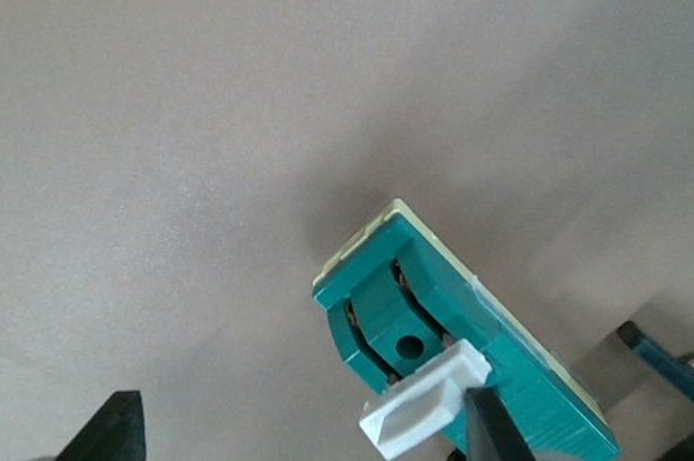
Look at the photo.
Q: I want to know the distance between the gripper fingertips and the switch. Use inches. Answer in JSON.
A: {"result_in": 2.8}
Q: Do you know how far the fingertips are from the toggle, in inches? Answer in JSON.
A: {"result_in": 1.4}
